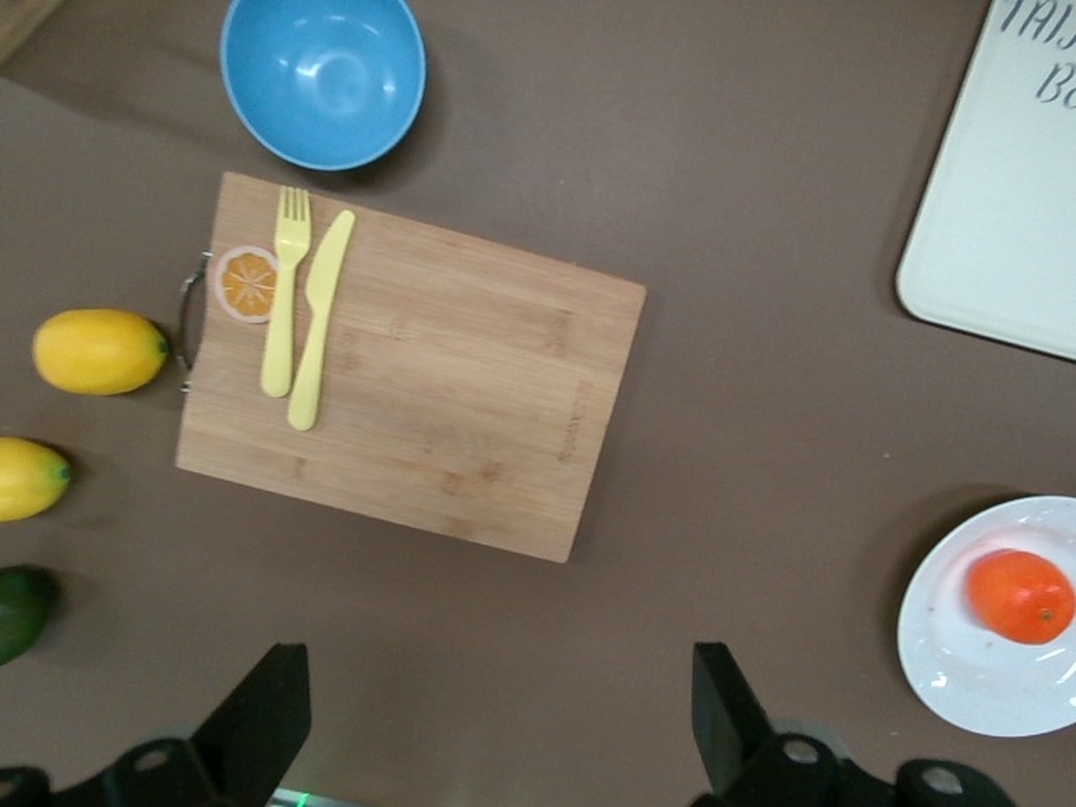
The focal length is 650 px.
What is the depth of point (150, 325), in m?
0.49
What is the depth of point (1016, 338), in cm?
52.8
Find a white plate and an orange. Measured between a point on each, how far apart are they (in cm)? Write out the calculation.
White plate: at (992, 685), depth ≈ 57.8 cm
Orange: at (1017, 592), depth ≈ 52.0 cm
Difference in the image plane ≈ 10.1 cm
Depth difference = 57.8 - 52.0 = 5.8 cm
Straight-line distance = √(difference in the image plane² + depth difference²) = √(10.1² + 5.8²) = 11.6 cm
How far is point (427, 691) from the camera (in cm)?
58.0
